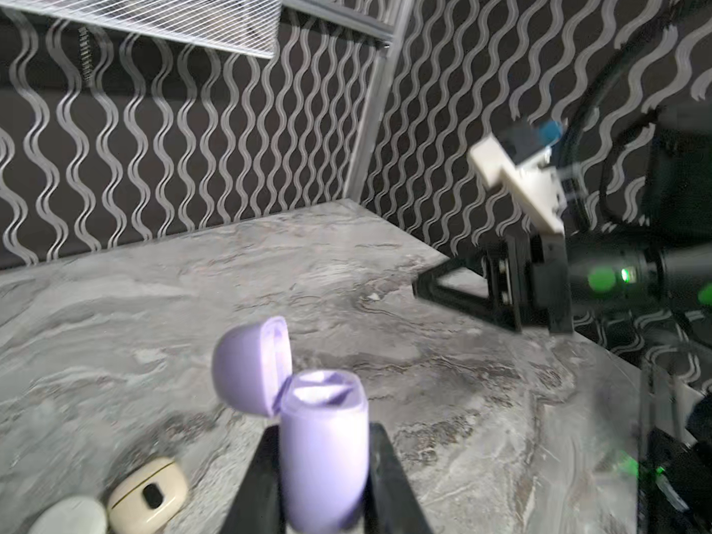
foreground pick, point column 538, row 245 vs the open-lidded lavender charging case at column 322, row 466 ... The open-lidded lavender charging case at column 322, row 466.
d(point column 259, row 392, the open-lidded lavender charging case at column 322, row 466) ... 0.020 m.
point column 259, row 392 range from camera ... 0.076 m.
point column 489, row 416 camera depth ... 0.468 m.
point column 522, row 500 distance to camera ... 0.388 m.
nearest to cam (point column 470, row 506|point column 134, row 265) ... Point column 470, row 506.
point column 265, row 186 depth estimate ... 0.756 m.
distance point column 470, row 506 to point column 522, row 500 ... 0.066 m.
